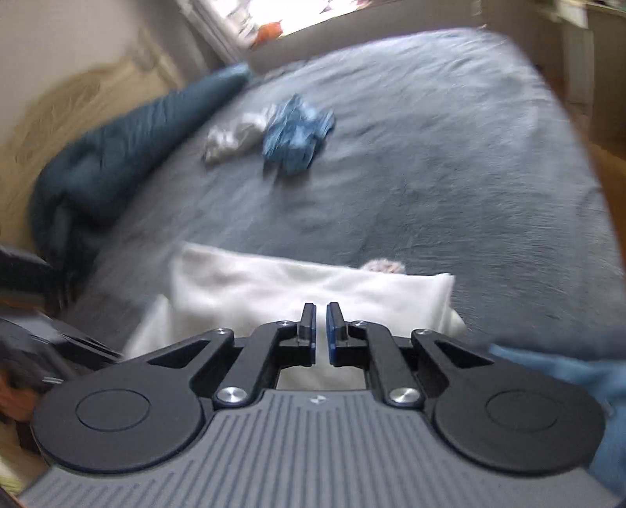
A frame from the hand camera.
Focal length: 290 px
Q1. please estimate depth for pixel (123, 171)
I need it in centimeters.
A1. ~106.3 cm

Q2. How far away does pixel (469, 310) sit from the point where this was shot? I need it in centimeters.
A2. ~27.9 cm

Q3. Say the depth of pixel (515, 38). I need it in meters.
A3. ~0.985 m

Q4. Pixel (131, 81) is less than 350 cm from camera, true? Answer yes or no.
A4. Yes

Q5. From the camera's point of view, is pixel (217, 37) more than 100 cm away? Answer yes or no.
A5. Yes

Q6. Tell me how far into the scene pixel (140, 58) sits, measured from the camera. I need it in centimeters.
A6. ~150.3 cm

